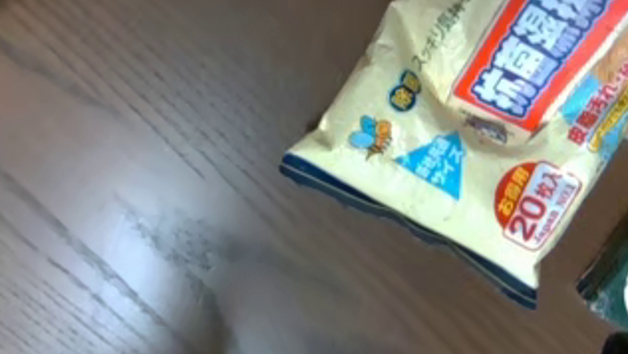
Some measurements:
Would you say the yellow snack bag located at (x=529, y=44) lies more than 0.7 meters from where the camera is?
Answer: no
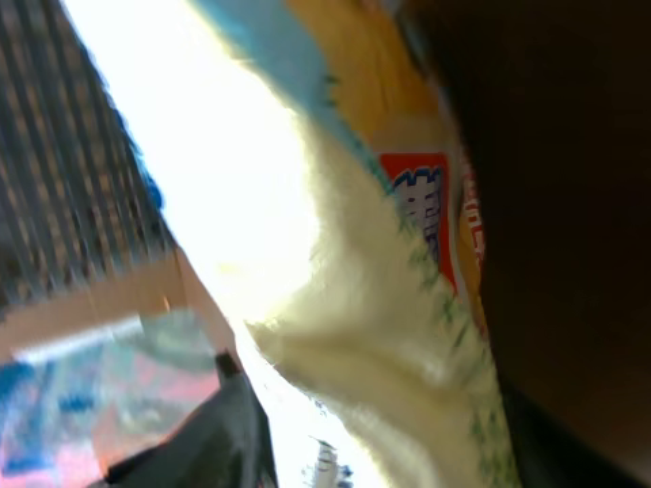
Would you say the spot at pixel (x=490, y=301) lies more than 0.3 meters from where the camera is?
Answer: no
